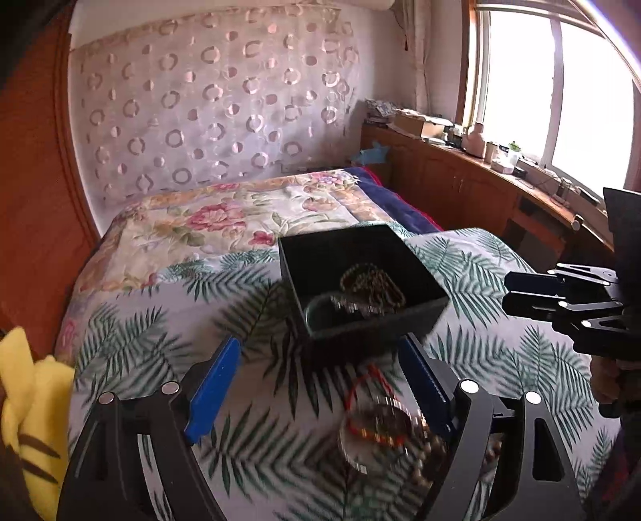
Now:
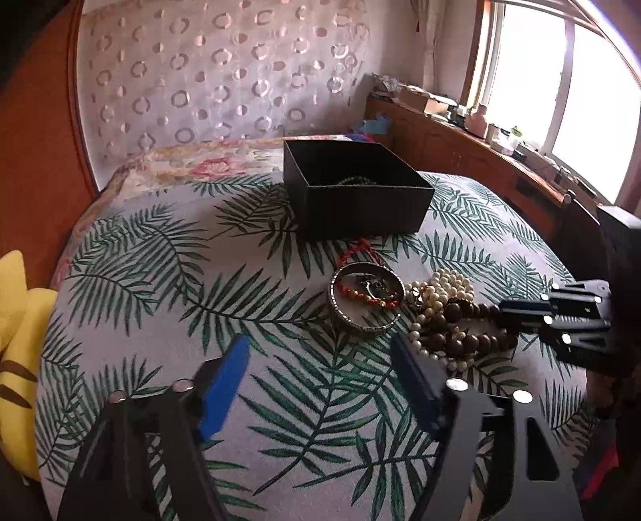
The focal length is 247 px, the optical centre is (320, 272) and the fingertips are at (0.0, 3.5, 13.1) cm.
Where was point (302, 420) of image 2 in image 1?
out of view
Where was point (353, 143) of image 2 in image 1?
[354, 231]
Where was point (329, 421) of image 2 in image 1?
out of view
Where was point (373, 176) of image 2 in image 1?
[379, 263]
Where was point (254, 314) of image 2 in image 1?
[269, 458]
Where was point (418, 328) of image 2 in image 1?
[422, 458]
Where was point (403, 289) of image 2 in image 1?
[411, 421]
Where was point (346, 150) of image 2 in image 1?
[347, 242]
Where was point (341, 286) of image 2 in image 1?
[350, 426]
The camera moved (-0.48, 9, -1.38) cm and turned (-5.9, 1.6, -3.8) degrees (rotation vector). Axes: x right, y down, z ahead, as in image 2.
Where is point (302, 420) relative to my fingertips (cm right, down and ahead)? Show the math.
In image 1: out of view, so can't triangulate
Depth by eye ≈ 12.1 cm
Right of the camera ≈ -1.0 cm
Down from the camera ≈ 8.3 cm
From the fingertips = (right, down, depth) - fingertips = (-1.0, 8.3, 12.1) - (0.0, 3.5, 13.1) = (-1.0, 4.8, -1.0) cm
Between the fingers? no
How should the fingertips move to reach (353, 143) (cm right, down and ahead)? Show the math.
In image 1: (354, 231)
Lens distortion: too large to triangulate
Depth by eye ≈ 27.9 cm
Right of the camera ≈ 4.1 cm
Down from the camera ≈ -16.2 cm
From the fingertips = (right, down, depth) - fingertips = (4.1, -16.2, 27.9) - (0.0, 3.5, 13.1) = (4.1, -19.7, 14.8) cm
Between the fingers? no
